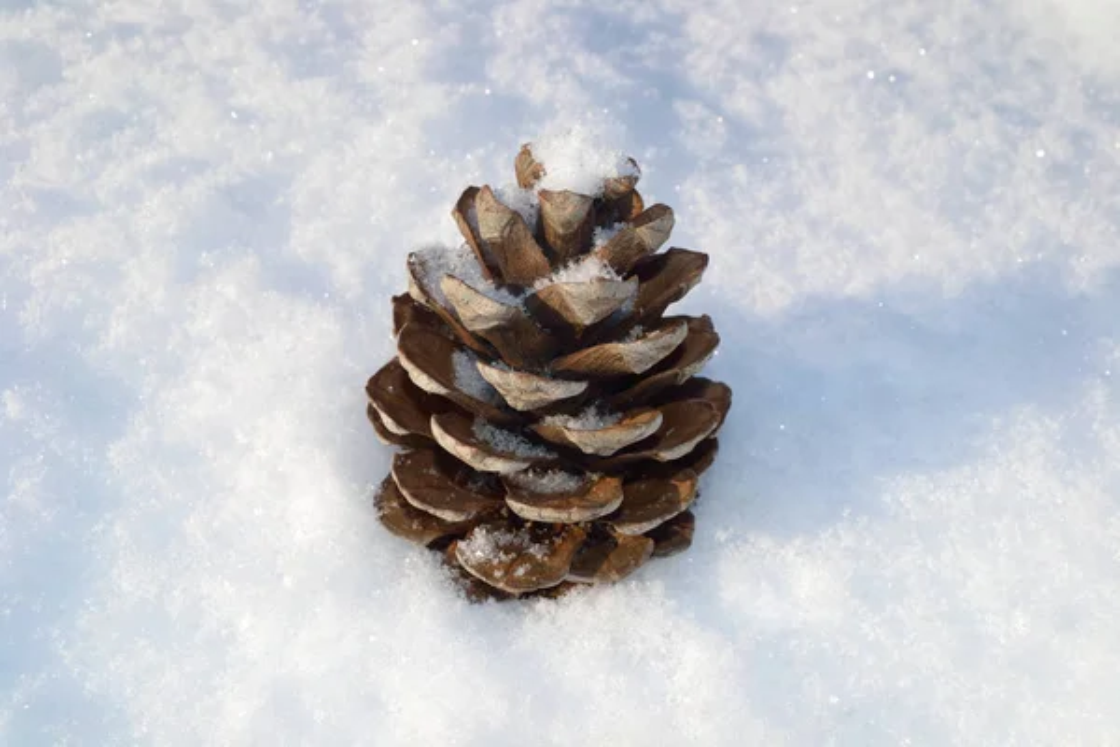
100 millimeters: is the brown pine cone at pixel [549, 389] wider than that? Reply YES or NO. Answer: NO.
